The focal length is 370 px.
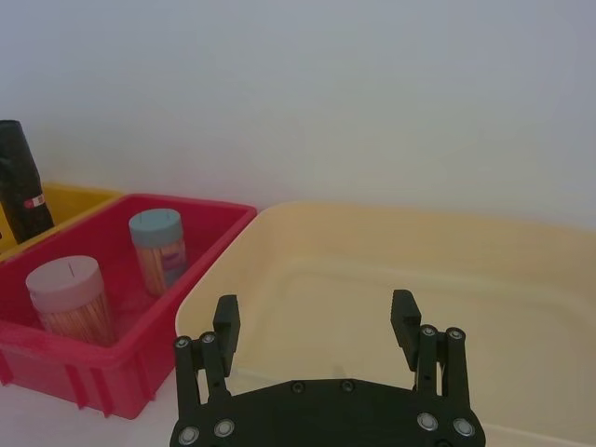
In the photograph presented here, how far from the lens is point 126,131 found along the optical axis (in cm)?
44.8

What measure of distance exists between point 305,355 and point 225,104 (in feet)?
0.902

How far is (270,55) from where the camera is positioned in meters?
0.368

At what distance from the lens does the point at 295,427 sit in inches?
3.90

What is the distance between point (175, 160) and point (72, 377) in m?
0.276

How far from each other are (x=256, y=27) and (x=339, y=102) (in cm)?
11.0

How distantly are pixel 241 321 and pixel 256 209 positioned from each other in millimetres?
132

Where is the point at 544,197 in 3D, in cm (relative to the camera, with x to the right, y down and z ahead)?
(23.4, -2.5, 34.7)

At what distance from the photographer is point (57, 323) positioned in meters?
0.274

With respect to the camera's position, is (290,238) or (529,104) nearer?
(529,104)

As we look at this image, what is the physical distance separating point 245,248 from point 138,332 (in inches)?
5.13

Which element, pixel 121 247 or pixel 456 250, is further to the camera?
pixel 121 247

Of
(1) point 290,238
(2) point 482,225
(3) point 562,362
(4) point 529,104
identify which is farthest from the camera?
(1) point 290,238

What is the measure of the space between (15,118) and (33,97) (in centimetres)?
4.8

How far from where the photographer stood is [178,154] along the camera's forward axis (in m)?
0.445

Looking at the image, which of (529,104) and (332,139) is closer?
(529,104)

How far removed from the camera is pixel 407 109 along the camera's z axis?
1.156 feet

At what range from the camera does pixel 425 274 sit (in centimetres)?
39.5

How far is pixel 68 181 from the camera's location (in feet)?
1.638

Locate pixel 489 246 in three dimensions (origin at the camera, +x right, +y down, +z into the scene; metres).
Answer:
(0.192, 0.023, 0.368)

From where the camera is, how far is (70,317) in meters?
0.274

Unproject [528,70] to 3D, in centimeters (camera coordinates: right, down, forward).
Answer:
(19.5, -13.1, 30.8)

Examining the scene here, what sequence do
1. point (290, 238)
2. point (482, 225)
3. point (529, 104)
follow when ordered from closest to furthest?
point (529, 104)
point (482, 225)
point (290, 238)
